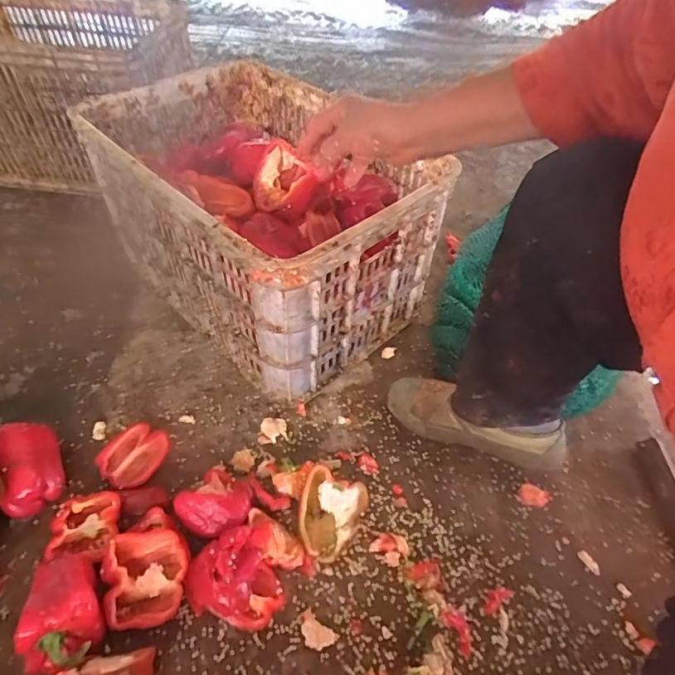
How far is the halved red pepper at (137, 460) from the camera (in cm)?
65.0
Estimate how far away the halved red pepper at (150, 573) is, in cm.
54.2
